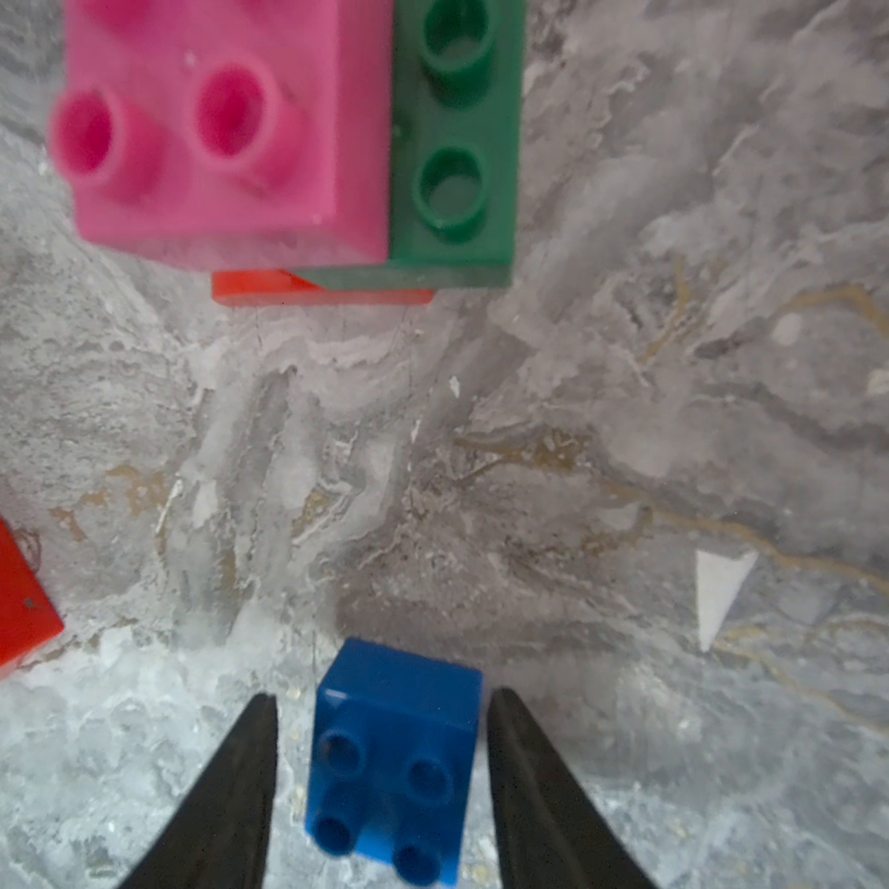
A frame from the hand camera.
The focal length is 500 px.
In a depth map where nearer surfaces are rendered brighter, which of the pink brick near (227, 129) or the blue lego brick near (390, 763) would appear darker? The blue lego brick.
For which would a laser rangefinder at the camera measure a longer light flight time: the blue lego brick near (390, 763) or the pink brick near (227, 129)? The blue lego brick.
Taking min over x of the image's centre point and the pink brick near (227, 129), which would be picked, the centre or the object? The object.
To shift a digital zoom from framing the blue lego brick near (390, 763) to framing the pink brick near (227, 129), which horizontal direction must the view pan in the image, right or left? Left.
